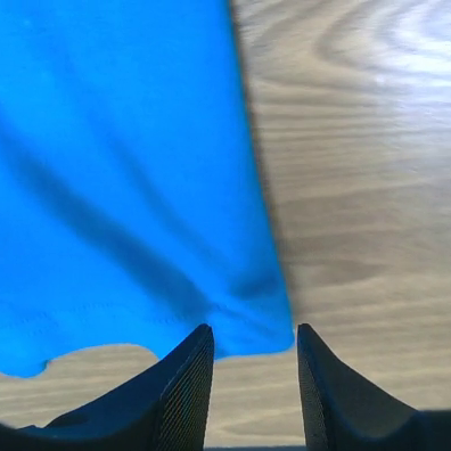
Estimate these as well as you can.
Operator check: the blue cloth at <83, 207> left or right of TCP?
Left.
What is the remaining forward travel for the fingers to reach the blue cloth at <83, 207>, in cm?
~3.4 centimetres.
